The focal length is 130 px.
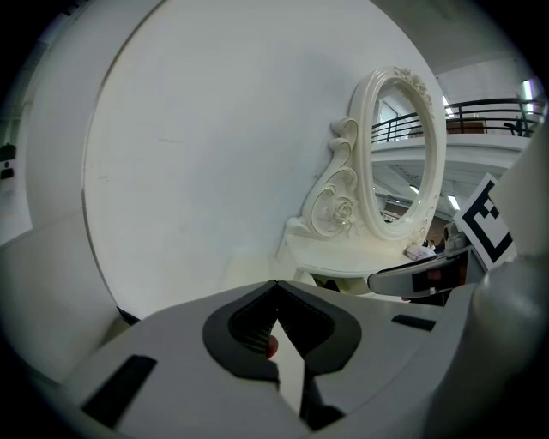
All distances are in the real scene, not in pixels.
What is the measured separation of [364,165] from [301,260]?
0.921 ft

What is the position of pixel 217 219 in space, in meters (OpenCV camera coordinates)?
(-0.149, 0.001, 0.312)

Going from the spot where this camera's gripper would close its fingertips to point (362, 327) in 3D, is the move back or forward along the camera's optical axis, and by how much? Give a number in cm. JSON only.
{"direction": "back", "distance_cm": 6.6}

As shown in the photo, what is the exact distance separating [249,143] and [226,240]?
25.0 cm

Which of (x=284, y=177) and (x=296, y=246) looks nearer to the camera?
(x=296, y=246)

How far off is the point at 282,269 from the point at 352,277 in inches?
6.12

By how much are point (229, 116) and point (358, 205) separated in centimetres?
40.0

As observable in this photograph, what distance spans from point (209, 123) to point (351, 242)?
1.623 feet

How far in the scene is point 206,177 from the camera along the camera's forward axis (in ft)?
0.92

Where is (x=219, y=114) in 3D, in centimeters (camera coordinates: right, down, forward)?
(-13.3, -24.3, 24.0)

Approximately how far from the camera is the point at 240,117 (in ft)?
0.82

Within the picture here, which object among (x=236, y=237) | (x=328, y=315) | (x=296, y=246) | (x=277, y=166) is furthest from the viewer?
(x=236, y=237)

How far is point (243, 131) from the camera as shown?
26.3cm

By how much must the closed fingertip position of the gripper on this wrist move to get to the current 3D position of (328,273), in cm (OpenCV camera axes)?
(8.4, 4.3, 9.6)

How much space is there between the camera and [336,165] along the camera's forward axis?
0.939 ft

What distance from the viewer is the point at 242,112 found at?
0.25 m

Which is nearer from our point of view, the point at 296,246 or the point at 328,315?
the point at 328,315

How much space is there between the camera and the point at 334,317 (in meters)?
0.06

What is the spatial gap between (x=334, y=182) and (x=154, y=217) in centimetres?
48.3

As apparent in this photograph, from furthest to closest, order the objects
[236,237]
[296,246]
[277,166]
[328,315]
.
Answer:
[236,237] → [277,166] → [296,246] → [328,315]

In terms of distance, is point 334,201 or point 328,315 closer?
point 328,315

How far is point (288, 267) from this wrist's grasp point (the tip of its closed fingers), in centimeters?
16.3

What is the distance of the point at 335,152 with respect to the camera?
0.956ft

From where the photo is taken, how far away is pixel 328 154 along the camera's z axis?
30.6cm

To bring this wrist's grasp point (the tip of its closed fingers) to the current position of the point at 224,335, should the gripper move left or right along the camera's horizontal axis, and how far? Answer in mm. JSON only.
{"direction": "left", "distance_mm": 31}

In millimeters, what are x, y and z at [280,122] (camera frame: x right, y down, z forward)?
(9, -231, 268)

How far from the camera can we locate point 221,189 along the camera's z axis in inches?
11.58
